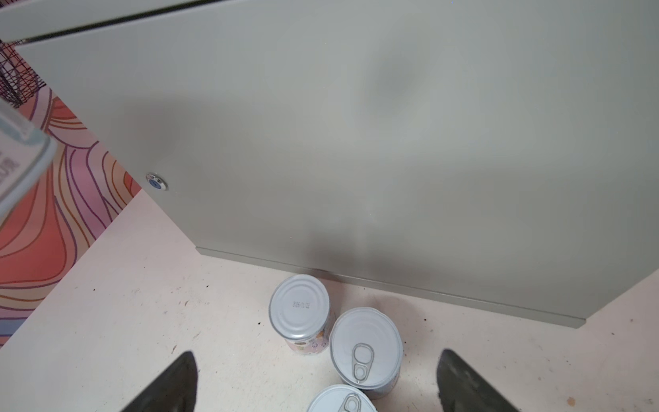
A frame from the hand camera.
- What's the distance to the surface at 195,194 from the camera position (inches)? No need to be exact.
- 13 inches
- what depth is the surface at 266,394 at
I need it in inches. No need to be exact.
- 12 inches
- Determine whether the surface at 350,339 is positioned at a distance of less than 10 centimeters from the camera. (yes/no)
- no
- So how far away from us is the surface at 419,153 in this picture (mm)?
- 198 millimeters
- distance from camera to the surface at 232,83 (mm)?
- 194 millimeters
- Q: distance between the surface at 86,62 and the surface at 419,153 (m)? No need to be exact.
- 0.28 meters
